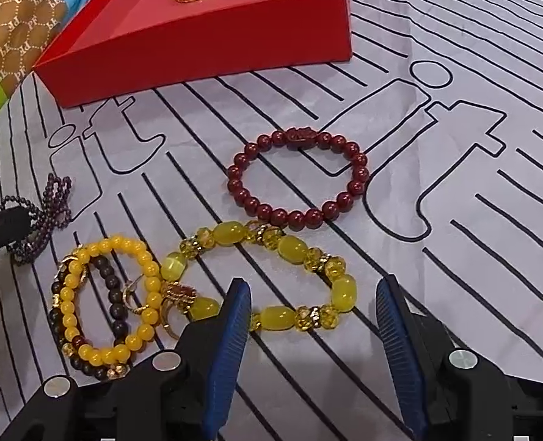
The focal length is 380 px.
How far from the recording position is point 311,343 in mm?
141

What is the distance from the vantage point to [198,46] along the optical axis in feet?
0.71

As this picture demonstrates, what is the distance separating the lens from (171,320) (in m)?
0.16

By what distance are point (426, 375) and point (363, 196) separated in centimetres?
10.4

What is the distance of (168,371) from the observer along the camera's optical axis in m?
0.08

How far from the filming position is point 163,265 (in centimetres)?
16.9

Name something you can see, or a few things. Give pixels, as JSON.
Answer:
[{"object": "orange-yellow bead bracelet", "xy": [109, 297]}, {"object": "dark red bead bracelet", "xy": [299, 175]}]

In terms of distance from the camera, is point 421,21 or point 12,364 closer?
point 12,364

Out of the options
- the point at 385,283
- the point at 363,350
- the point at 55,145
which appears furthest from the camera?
the point at 55,145

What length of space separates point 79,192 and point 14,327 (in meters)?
0.09

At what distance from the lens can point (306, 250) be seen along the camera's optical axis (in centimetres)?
15.8

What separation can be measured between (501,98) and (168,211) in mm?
192

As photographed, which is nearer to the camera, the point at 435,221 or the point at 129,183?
the point at 435,221

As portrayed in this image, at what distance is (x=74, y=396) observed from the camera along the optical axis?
68 millimetres

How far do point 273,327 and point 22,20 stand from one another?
1.475 feet

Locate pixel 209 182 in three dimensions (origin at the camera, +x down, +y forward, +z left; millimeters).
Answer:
(-19, 194, 32)

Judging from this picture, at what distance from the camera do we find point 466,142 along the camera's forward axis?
16.6cm

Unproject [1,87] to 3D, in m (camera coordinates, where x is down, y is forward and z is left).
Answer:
(-0.144, 0.335, 0.317)
